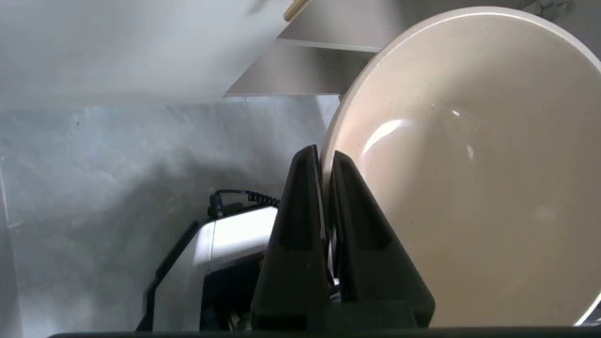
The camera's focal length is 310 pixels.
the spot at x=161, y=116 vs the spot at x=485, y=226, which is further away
The spot at x=161, y=116, it's more distant.
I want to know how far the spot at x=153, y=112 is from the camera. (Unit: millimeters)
746mm or so.
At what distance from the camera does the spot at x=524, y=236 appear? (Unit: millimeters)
Its depth is about 161mm.
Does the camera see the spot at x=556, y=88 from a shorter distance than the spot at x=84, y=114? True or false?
True.
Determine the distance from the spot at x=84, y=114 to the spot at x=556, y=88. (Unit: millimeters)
Straight line: 801mm.
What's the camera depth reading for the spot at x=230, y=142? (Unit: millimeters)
It's roughly 839mm from the lens.
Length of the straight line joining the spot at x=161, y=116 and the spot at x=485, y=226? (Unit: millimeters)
Looks like 753mm.
